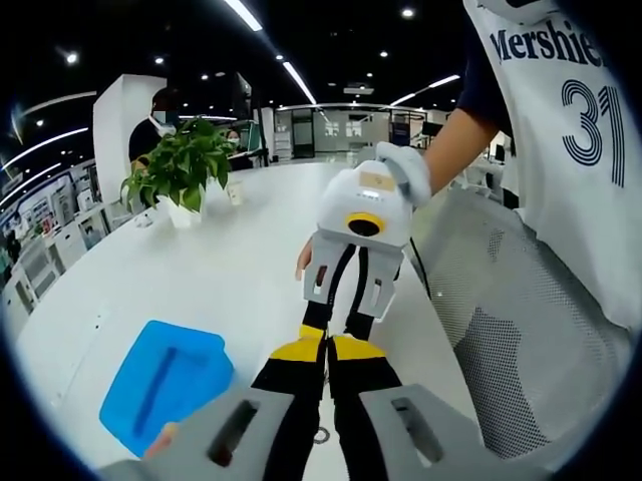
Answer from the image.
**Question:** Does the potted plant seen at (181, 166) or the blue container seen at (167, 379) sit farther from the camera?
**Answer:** The potted plant

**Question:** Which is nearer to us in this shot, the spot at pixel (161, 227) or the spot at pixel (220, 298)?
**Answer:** The spot at pixel (220, 298)

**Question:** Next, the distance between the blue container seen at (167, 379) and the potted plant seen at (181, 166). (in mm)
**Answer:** Approximately 469 millimeters

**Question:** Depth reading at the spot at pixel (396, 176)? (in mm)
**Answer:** Approximately 143 millimeters

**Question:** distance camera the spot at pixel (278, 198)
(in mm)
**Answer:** Approximately 782 millimeters

